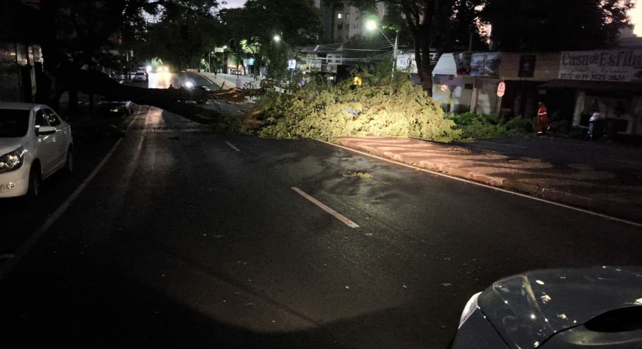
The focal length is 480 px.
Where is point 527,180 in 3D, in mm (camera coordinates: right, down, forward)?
(4541, 130, 10578)

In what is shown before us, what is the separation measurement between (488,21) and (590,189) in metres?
20.8

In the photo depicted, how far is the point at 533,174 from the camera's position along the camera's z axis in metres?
11.5

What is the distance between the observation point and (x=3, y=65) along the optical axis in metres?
19.9

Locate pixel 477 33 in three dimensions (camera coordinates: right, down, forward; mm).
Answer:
(12097, -10945, 37156)

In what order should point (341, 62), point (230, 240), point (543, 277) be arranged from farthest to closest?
point (341, 62) → point (230, 240) → point (543, 277)

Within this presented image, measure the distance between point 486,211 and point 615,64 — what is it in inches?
644

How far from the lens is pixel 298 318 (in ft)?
14.7

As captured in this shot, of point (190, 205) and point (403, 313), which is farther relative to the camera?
point (190, 205)

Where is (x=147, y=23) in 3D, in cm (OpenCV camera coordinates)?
(-1095, -956, 3036)

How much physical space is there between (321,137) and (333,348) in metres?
15.5

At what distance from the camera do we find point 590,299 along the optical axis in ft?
8.41

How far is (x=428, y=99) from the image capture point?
19.8m

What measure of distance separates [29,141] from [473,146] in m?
14.4

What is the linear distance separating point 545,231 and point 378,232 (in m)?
2.61

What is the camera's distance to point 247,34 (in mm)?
64875

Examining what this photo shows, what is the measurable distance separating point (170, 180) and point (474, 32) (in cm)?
2979

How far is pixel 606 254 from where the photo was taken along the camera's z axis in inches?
249

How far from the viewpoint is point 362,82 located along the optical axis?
66.3 ft

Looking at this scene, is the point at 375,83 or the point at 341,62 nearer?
the point at 375,83

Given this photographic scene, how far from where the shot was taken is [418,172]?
12289mm

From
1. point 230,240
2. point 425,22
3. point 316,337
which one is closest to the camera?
point 316,337
